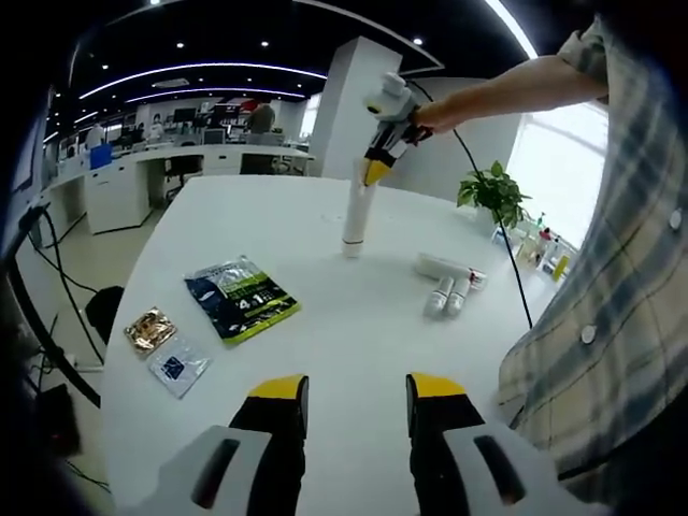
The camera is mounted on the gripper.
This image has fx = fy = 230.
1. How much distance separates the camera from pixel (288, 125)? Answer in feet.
16.5 feet.
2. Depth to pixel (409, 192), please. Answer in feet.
4.5 feet.
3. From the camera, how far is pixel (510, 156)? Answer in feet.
6.2 feet.
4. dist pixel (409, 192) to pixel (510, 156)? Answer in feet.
5.6 feet.
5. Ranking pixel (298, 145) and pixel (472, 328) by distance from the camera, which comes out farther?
Pixel (298, 145).
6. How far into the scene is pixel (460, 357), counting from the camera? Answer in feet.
0.9 feet.
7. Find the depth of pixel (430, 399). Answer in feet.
0.3 feet.
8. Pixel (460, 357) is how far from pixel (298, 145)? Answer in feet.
16.1 feet.
